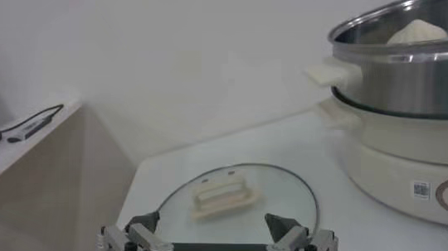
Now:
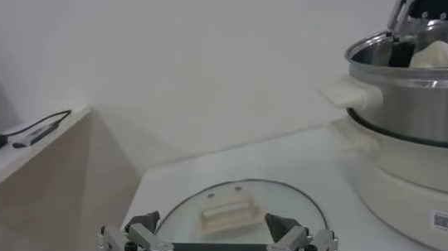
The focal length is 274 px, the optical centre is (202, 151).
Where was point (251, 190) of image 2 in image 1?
[244, 174]
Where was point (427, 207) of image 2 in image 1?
[407, 178]
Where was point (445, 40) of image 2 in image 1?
[422, 18]
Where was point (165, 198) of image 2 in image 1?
[160, 186]
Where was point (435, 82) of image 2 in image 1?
[411, 56]
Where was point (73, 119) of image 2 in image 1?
[66, 113]
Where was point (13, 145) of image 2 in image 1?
[8, 140]
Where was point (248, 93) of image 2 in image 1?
[238, 80]
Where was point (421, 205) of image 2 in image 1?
[402, 177]
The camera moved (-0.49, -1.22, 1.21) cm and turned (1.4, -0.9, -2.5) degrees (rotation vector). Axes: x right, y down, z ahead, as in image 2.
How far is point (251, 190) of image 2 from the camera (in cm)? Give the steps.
Same point in image 1: (244, 174)
Lens distortion: small
With the camera's turn undone = (244, 174) rotated by (-1.4, 0.9, 2.5) degrees = (247, 183)
Disparity in y = 183 − 190 = -7 px, too small to triangulate
Estimated depth ≈ 51.6 cm
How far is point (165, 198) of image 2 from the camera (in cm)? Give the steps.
Same point in image 1: (160, 186)
Lens distortion: small
With the camera's turn undone = (160, 186) rotated by (-1.4, 0.9, 2.5) degrees = (163, 191)
Disparity in y = 191 − 198 = -7 px, too small to triangulate
Estimated depth ≈ 57.8 cm
